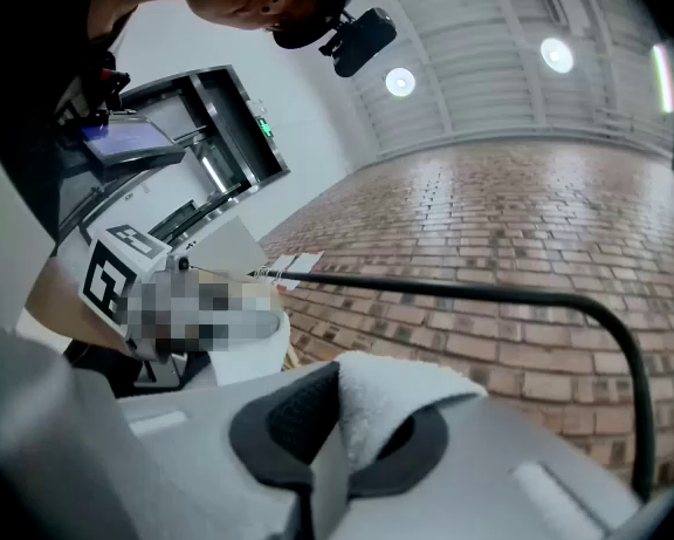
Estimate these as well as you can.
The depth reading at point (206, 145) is 1.7 meters.
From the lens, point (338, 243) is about 1.0 meters away.
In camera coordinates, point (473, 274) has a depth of 0.5 meters.
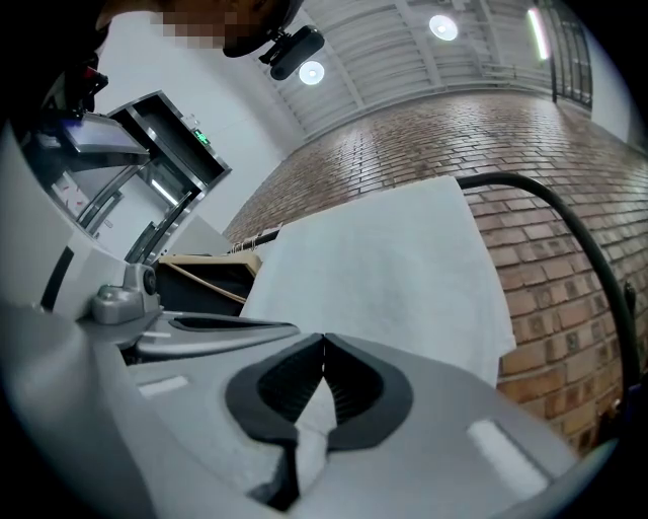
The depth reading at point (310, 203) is 0.9 meters.
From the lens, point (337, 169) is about 1.1 meters away.
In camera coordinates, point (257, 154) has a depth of 2.4 meters.
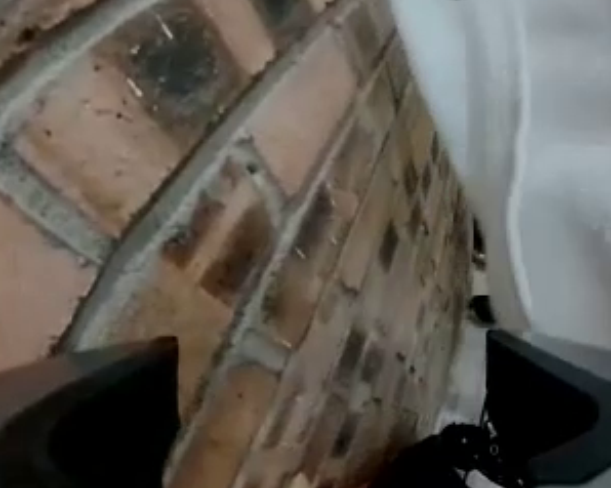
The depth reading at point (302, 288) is 0.2 meters.
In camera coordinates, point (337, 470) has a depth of 0.3 meters.
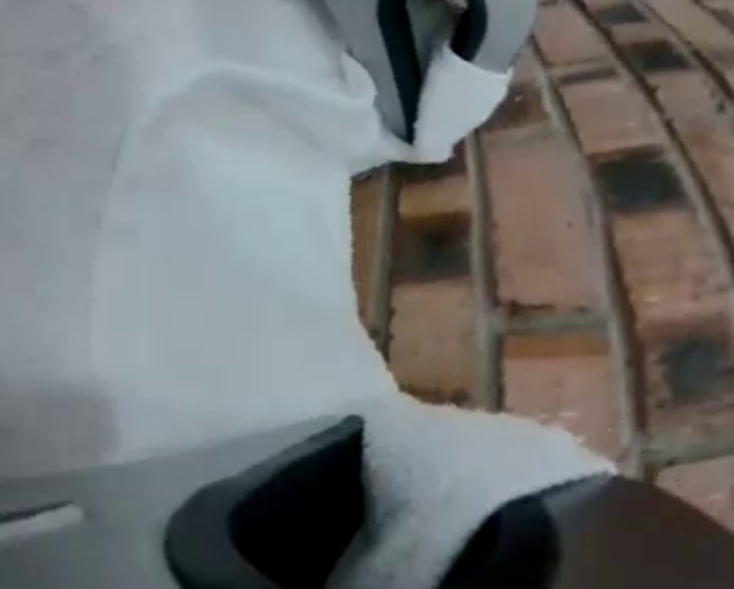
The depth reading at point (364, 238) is 0.2 meters.
